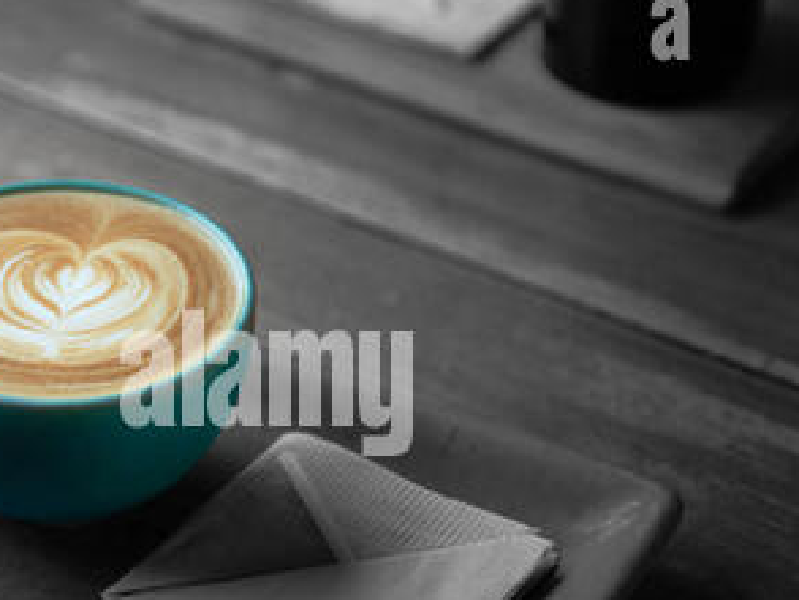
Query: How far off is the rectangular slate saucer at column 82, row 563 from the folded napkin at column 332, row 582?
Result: 6.4 cm.
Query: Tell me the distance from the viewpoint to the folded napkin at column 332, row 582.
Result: 56.3 cm.
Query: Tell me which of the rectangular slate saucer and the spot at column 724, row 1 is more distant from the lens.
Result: The spot at column 724, row 1.
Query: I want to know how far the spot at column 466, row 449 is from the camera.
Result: 60.6 cm.
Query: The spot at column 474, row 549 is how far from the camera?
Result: 56.6 cm.
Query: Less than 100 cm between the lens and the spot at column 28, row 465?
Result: Yes.
